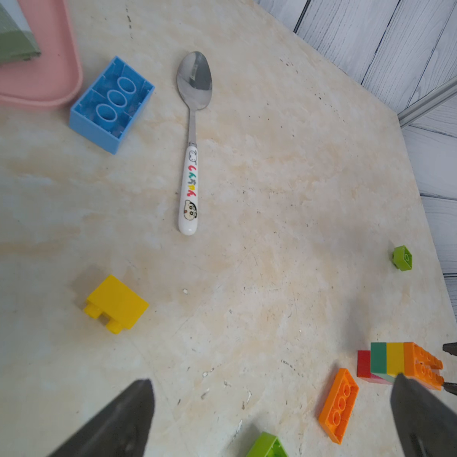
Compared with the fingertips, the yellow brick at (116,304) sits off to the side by 9.8cm to the left.
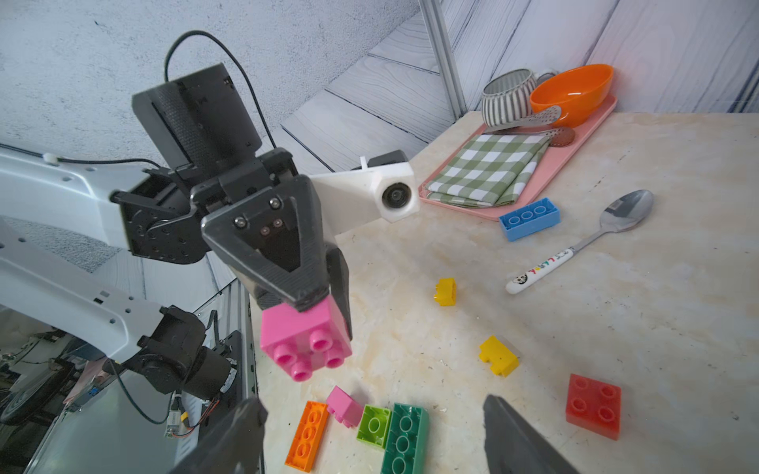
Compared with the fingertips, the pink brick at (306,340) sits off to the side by 2.9cm to the left.
